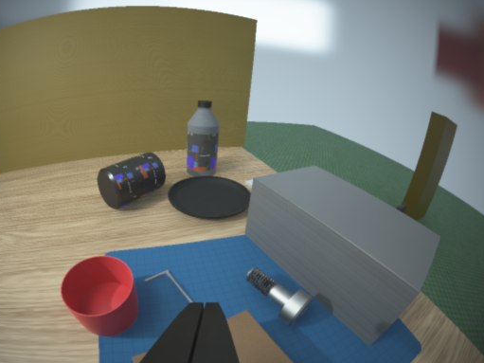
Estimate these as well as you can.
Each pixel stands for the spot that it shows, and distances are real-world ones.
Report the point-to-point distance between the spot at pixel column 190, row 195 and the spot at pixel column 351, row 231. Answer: roughly 29.2 cm
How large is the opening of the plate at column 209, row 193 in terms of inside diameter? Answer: roughly 14.5 cm
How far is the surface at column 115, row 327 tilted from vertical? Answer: roughly 5°
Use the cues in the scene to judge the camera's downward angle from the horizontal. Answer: roughly 25°
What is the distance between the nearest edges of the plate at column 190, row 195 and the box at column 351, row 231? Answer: roughly 3.6 cm
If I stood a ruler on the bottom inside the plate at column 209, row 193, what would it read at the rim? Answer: roughly 1.1 cm
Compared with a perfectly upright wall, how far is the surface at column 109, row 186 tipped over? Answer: roughly 1°
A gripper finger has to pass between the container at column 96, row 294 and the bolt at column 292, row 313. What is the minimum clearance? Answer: roughly 11.8 cm
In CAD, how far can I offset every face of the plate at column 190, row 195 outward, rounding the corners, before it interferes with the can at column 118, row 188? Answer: roughly 1.4 cm
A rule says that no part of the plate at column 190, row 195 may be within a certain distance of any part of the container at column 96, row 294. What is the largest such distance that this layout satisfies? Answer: roughly 15.1 cm
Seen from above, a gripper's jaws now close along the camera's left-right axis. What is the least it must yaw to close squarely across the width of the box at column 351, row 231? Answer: roughly 39°
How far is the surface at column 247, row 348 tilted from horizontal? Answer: roughly 0°
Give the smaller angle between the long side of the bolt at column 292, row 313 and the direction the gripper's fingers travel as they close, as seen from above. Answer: roughly 50°
